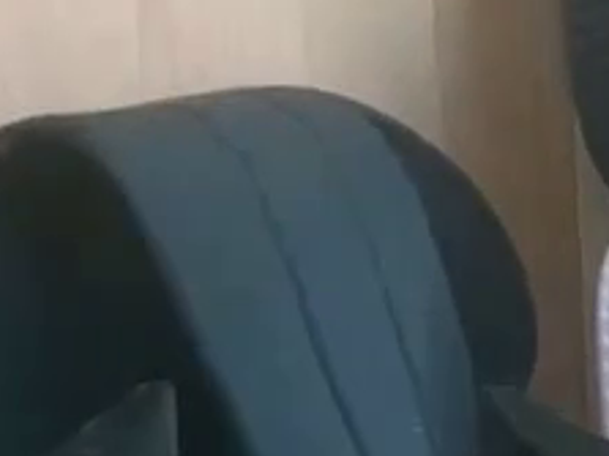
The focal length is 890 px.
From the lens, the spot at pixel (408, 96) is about 24.1 centimeters away.
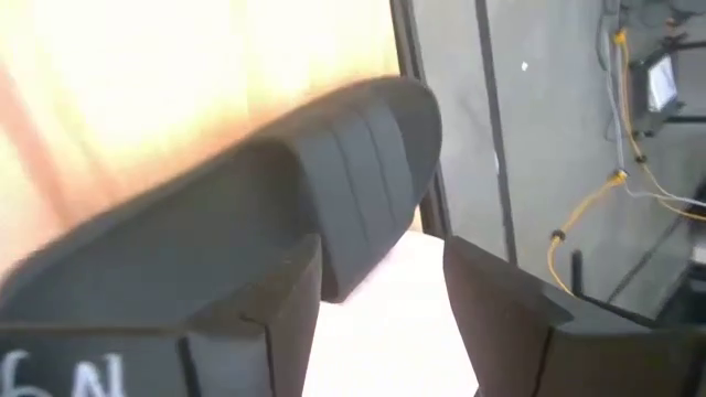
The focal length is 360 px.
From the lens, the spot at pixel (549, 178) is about 200.6 centimeters away.
